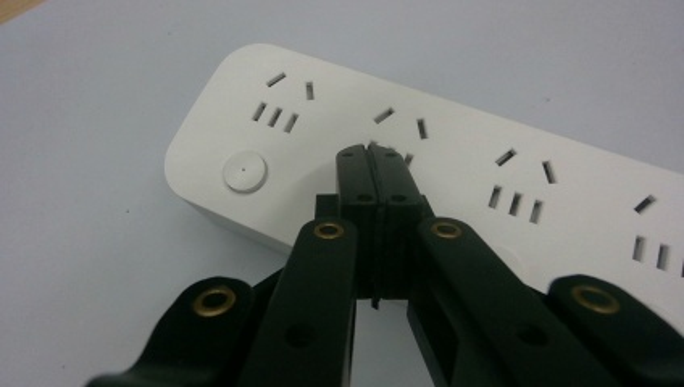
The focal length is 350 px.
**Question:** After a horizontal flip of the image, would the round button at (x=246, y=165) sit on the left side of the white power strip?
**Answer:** no

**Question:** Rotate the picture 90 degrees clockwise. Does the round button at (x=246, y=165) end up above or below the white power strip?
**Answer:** above

